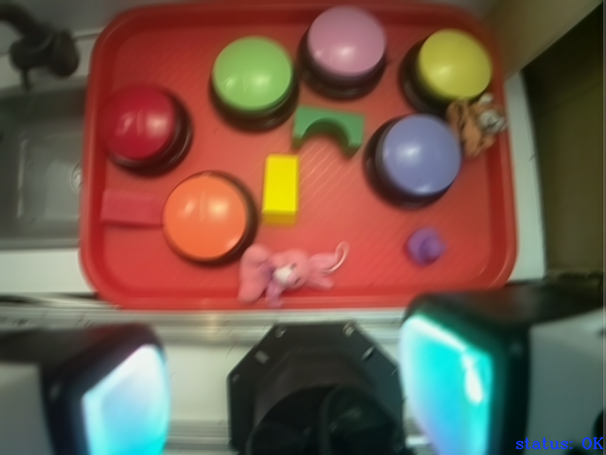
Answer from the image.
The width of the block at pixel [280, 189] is 1.2 inches.
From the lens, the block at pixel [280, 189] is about 11.0 inches away.
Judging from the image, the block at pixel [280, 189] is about 2.5 inches long.
